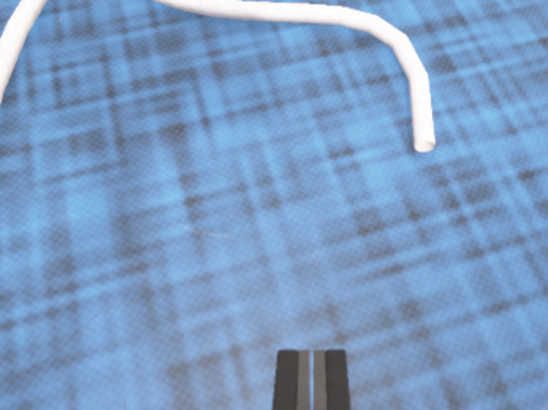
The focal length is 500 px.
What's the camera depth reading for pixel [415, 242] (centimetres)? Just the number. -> 14.5
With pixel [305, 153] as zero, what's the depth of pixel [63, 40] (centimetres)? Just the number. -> 2.5
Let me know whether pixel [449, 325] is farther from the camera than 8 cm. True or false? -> true
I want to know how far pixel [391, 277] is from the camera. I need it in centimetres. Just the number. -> 14.1
